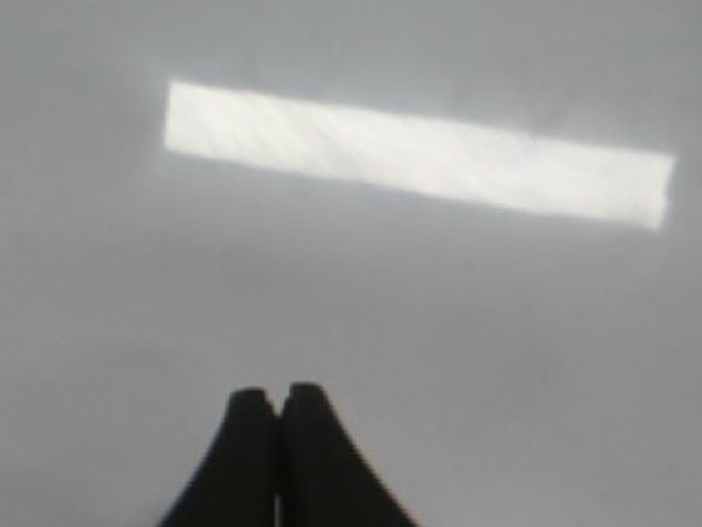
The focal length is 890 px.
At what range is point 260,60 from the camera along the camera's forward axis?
0.618ft

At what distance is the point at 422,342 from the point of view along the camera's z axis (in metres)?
0.180

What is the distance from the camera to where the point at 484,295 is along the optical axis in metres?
0.183

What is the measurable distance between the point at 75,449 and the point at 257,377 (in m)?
0.037

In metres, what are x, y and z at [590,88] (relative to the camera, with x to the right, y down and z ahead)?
(0.053, -0.039, 0.200)

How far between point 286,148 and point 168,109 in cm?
2.6

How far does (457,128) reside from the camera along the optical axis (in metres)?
0.192

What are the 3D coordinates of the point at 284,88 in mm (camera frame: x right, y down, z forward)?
(-14, -38, 188)

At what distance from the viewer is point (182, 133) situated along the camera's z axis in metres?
0.184

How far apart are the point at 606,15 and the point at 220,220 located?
10.0 cm

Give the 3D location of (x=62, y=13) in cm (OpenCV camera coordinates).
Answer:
(-6.2, -5.4, 18.6)

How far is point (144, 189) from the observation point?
0.179m

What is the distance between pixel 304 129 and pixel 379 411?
0.060 metres

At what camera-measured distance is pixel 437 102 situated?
0.630 ft

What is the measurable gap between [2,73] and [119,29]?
0.026 m

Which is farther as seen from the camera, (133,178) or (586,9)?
(586,9)

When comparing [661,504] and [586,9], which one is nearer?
[661,504]

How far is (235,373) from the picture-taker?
6.87 inches

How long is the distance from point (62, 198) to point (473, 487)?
99mm

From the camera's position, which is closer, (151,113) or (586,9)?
(151,113)

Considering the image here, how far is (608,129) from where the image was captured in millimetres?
200
